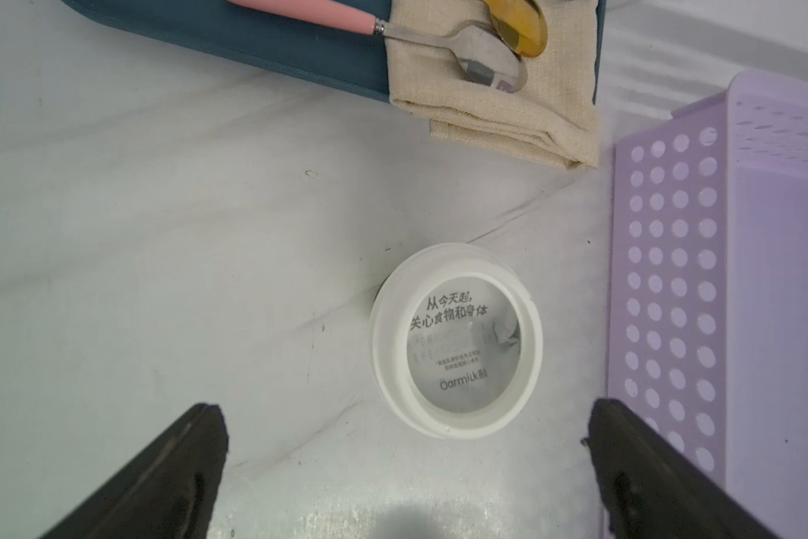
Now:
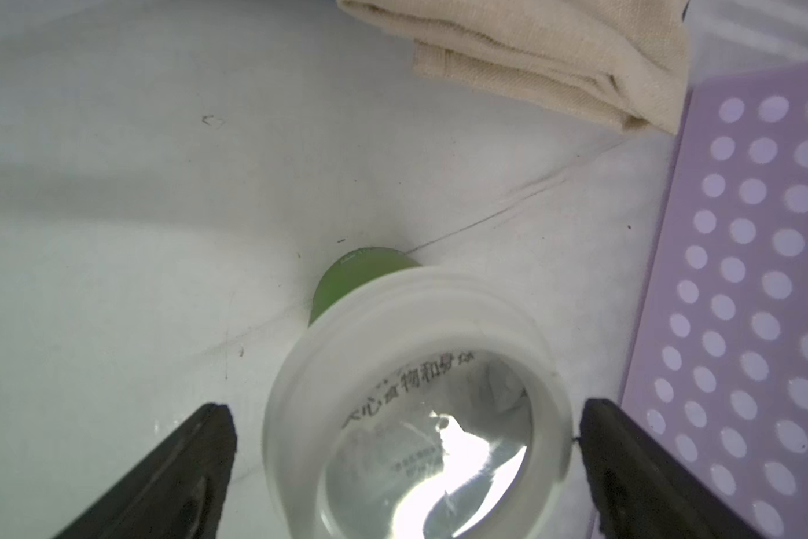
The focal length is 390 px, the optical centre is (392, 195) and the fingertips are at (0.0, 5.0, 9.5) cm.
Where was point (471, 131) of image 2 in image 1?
[468, 176]
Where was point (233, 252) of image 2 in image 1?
[320, 255]
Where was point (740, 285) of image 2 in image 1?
[661, 265]
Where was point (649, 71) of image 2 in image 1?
[572, 130]
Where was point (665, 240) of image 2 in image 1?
[616, 248]
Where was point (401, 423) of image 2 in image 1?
[442, 337]
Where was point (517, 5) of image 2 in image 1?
[485, 96]
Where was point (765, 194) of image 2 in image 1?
[663, 201]
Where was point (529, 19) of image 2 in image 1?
[492, 103]
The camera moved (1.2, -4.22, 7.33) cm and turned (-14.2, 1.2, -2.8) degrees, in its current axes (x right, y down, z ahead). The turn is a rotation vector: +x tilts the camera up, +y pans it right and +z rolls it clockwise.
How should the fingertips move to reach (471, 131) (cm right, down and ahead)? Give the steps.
Match in image 1: (468, 176)
Lens distortion: small
Corrected for the turn = (468, 176) rotated by (14.2, -1.2, 2.8) degrees = (466, 80)
Shift in y = 80 - 131 = -51 px
Pixels from centre = 80 - 195 = -115 px
Depth = (focal length * move down - pixels from centre * move ahead) / shift = (390 * (-4.22) - (-115) * 7.33) / (-51) = (-1645.8 - (-842.95)) / (-51) = -802.85 / (-51) = 15.7 cm
Right of the camera ≈ 3.2 cm
Down from the camera ≈ -2.4 cm
Offset = (right, down, depth) - fingertips = (3.2, -2.4, 15.7) - (0.0, 5.0, 9.5) = (3.2, -7.4, 6.2) cm
Would closing now pinch that exact spot? no
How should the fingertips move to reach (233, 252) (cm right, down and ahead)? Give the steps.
Match in image 1: (320, 255)
Lens distortion: small
Corrected for the turn = (320, 255) rotated by (14.2, -1.2, 2.8) degrees = (311, 154)
Shift in y = 154 - 252 = -98 px
Pixels from centre = 154 - 195 = -41 px
Depth = (focal length * move down - pixels from centre * move ahead) / shift = (390 * (-4.22) - (-41) * 7.33) / (-98) = (-1645.8 - (-300.53)) / (-98) = -1345.27 / (-98) = 13.7 cm
Right of the camera = (x - centre x) * depth / focal length = (233 - 392) * 13.7 / 390 = -5.6 cm
Down from the camera = (y - centre y) * depth / focal length = (252 - 195) * 13.7 / 390 = 2.0 cm
Offset = (right, down, depth) - fingertips = (-5.6, 2.0, 13.7) - (0.0, 5.0, 9.5) = (-5.6, -3.0, 4.2) cm
Would closing now pinch that exact spot? no
